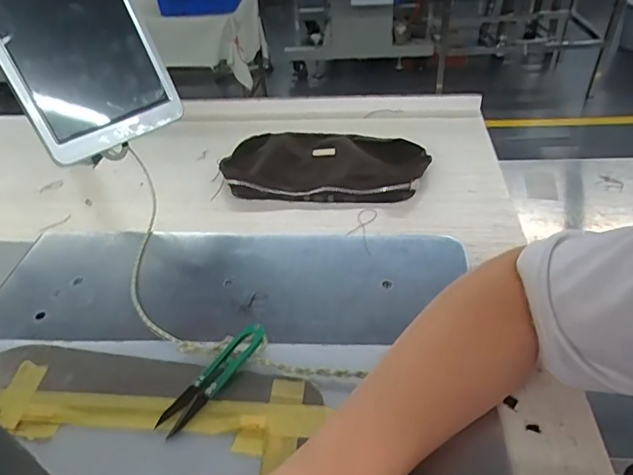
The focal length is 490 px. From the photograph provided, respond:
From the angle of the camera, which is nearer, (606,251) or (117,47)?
(606,251)

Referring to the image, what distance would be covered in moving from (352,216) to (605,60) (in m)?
2.129

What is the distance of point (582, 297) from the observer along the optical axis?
0.298 meters

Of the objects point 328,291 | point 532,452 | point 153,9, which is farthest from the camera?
point 153,9

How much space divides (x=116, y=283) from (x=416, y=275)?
28.8cm

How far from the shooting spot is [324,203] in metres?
0.579

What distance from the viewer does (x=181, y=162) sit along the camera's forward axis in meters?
0.681

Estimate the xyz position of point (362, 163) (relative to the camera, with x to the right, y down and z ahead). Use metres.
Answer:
(0.059, -0.094, 0.628)

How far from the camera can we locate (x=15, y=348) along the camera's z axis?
421mm

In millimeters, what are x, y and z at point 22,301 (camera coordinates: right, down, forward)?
(-282, 62, 472)

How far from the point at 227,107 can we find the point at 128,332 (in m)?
0.467

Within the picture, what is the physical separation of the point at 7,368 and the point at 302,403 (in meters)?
0.248

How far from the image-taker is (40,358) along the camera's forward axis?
410mm

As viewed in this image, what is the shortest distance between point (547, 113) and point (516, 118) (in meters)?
0.172

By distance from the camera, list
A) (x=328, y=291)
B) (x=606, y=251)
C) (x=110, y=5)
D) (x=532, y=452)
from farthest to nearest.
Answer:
(x=110, y=5)
(x=328, y=291)
(x=532, y=452)
(x=606, y=251)

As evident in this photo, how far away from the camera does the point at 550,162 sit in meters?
1.002

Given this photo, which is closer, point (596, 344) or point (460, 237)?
point (596, 344)

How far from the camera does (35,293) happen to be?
47.9 cm

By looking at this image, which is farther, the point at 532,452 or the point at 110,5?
the point at 110,5

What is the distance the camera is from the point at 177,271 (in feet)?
1.596

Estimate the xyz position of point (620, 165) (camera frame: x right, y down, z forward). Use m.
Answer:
(0.597, -0.142, 0.968)

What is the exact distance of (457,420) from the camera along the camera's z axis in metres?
0.320

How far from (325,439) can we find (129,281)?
27.0 centimetres
